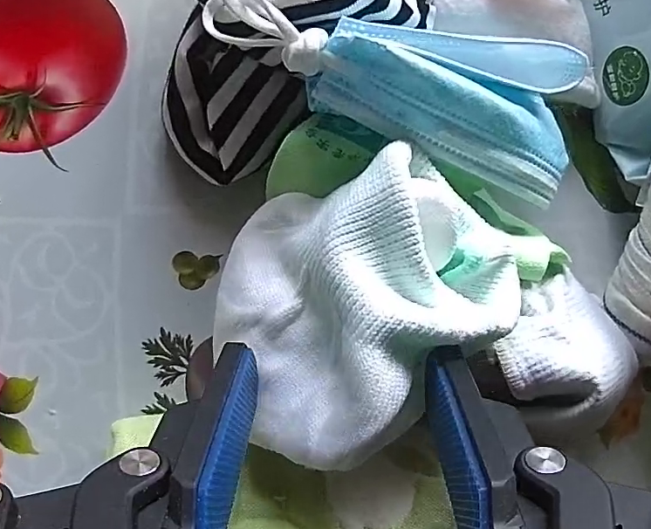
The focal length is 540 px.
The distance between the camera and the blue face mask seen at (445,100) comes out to 5.1in.
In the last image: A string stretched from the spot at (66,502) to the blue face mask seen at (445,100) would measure 4.8in.
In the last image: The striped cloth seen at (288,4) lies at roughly 4.9in from the camera.
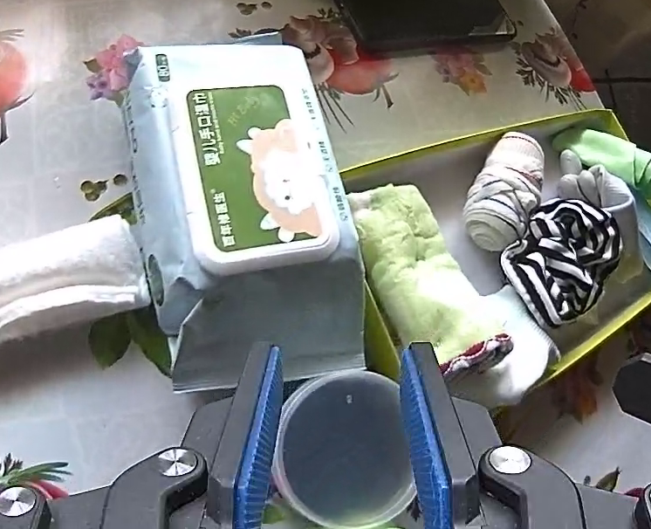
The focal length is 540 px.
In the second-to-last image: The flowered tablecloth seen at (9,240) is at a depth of 5.9in.
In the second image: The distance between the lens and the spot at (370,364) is 11.1in.
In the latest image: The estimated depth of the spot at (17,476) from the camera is 8.4in.
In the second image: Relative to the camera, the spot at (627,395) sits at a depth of 5.2in.
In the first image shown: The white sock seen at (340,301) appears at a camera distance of 4.5in.
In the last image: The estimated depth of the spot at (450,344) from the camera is 9.9in.
